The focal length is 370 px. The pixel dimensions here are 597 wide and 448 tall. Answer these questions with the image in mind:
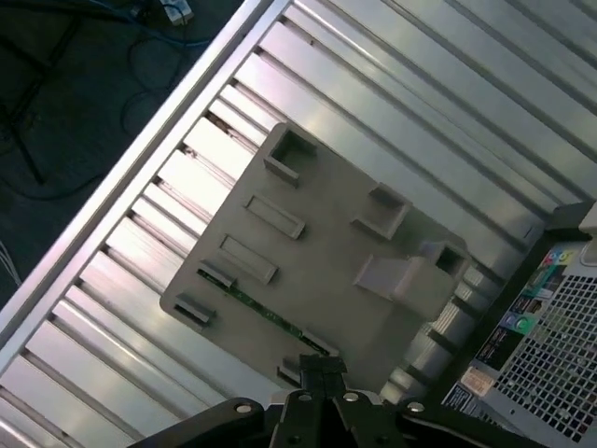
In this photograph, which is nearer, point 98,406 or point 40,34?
point 98,406

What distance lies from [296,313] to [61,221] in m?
1.08

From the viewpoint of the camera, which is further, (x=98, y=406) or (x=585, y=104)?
(x=585, y=104)

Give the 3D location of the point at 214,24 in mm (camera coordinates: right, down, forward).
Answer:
(-267, -661, 1183)

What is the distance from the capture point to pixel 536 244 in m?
0.34

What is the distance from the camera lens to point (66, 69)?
1.13 meters

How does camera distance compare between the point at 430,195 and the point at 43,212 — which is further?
the point at 43,212

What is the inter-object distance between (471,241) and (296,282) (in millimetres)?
173

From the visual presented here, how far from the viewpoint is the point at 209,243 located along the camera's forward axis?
0.34 meters

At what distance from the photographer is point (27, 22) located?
1103 mm

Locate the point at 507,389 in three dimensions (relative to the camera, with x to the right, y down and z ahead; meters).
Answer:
(0.159, 0.120, 0.275)

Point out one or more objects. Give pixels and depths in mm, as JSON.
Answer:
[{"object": "holder tray", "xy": [326, 253], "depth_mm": 341}]

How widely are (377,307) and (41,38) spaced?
1311mm

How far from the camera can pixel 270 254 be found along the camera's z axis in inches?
13.31

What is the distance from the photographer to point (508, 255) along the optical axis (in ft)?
1.16

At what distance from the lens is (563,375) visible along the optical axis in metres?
0.24

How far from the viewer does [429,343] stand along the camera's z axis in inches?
13.73

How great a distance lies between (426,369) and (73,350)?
0.33 metres
